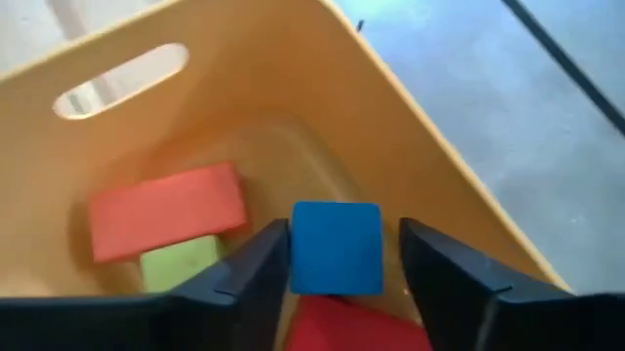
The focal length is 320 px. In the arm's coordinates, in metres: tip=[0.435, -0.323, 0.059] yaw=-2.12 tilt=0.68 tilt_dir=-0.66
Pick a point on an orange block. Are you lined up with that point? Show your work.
Orange block: pixel (183, 206)
Spot straight below the gripper: (349, 230)
Error right in the picture ≈ -0.063 m
Error up in the picture ≈ 0.012 m
Picture right, in the arm's axes = (cos(yaw), sin(yaw)) = (cos(-2.12), sin(-2.12)) = (-0.522, -0.853)
Picture up, in the arm's axes = (-sin(yaw), cos(yaw)) = (0.853, -0.522)
Move = error right × picture right + error up × picture up = -0.063 × (-0.522, -0.853) + 0.012 × (0.853, -0.522) = (0.043, 0.047) m
New position = tip + move = (0.435, -0.323) + (0.043, 0.047) = (0.478, -0.276) m
Distance to move = √(0.043² + 0.047²) = 0.064 m
Lined up (within 0.02 m)? 0.064 ≥ 0.02, so no
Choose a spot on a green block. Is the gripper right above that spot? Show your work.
Green block: pixel (174, 262)
Spot straight below the gripper: (349, 230)
Error right in the picture ≈ -0.062 m
Error up in the picture ≈ -0.010 m
Picture right, in the arm's axes = (cos(yaw), sin(yaw)) = (cos(-2.12), sin(-2.12)) = (-0.522, -0.853)
Picture up, in the arm's axes = (-sin(yaw), cos(yaw)) = (0.853, -0.522)
Move = error right × picture right + error up × picture up = -0.062 × (-0.522, -0.853) + (-0.010) × (0.853, -0.522) = (0.024, 0.058) m
New position = tip + move = (0.435, -0.323) + (0.024, 0.058) = (0.459, -0.265) m
Distance to move = √(0.024² + 0.058²) = 0.063 m
Lined up (within 0.02 m)? 0.063 ≥ 0.02, so no
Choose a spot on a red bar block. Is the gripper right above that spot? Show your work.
Red bar block: pixel (335, 326)
Spot straight below the gripper: (349, 230)
Error right in the picture ≈ -0.003 m
Error up in the picture ≈ -0.032 m
Picture right, in the arm's axes = (cos(yaw), sin(yaw)) = (cos(-2.12), sin(-2.12)) = (-0.522, -0.853)
Picture up, in the arm's axes = (-sin(yaw), cos(yaw)) = (0.853, -0.522)
Move = error right × picture right + error up × picture up = -0.003 × (-0.522, -0.853) + (-0.032) × (0.853, -0.522) = (-0.026, 0.019) m
New position = tip + move = (0.435, -0.323) + (-0.026, 0.019) = (0.409, -0.304) m
Distance to move = √((-0.026)² + 0.019²) = 0.032 m
Lined up (within 0.02 m)? 0.032 ≥ 0.02, so no
